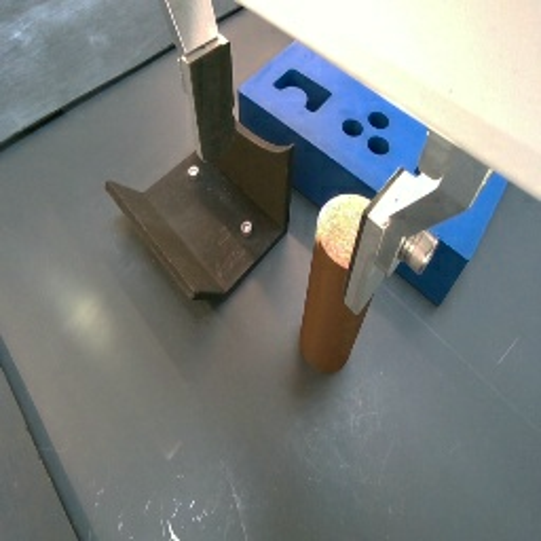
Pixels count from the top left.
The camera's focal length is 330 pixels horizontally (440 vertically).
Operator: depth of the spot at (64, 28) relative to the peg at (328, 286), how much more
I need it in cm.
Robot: about 18.9 cm
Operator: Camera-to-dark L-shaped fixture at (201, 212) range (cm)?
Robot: about 30.4 cm
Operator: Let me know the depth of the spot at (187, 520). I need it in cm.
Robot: about 20.5 cm
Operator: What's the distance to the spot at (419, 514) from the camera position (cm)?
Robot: about 20.7 cm
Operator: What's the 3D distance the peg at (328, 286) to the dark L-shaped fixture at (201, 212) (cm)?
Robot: about 16.1 cm
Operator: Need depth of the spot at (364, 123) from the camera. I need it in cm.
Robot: about 29.3 cm
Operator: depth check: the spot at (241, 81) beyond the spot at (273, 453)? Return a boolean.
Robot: true
